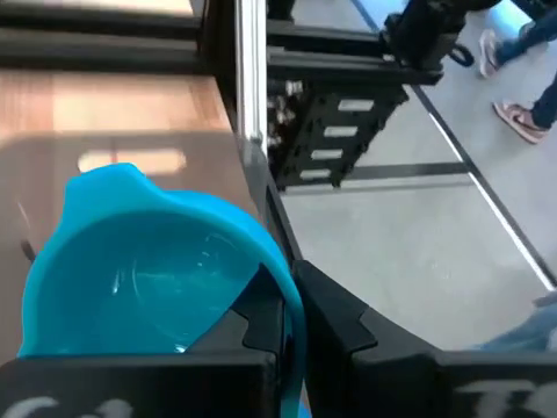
* **closer to viewer the spot at pixel 436,310 vs the spot at pixel 51,265:** the spot at pixel 51,265
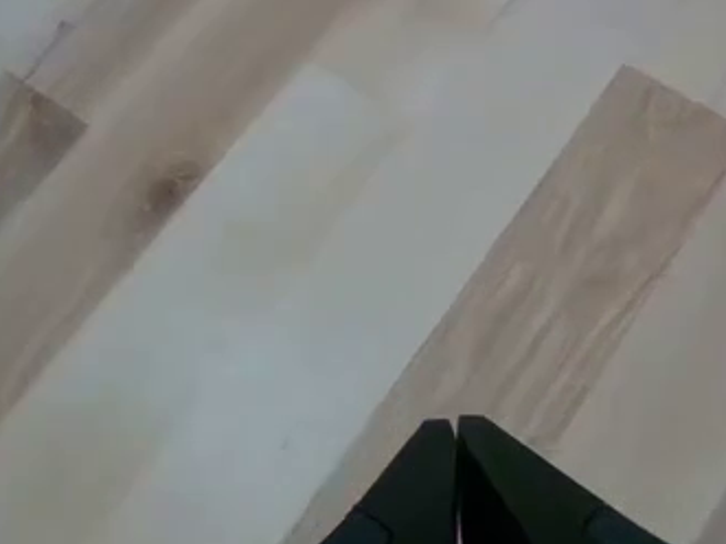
* **closer to viewer the spot at pixel 505,66 vs the spot at pixel 711,398:** the spot at pixel 711,398
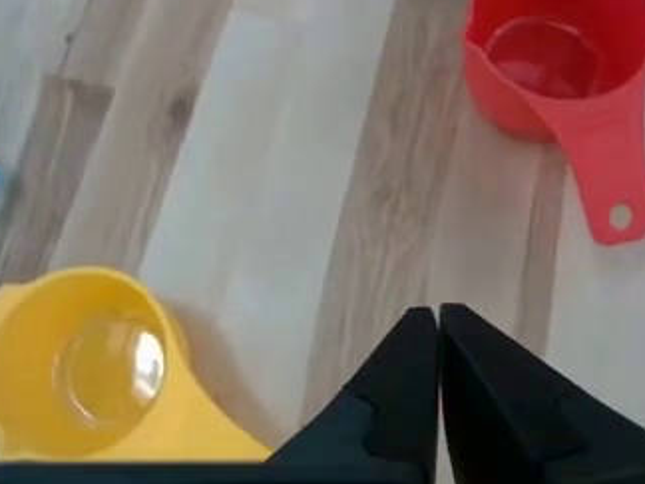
* **closer to viewer the spot at pixel 112,68 vs the spot at pixel 212,445:** the spot at pixel 212,445
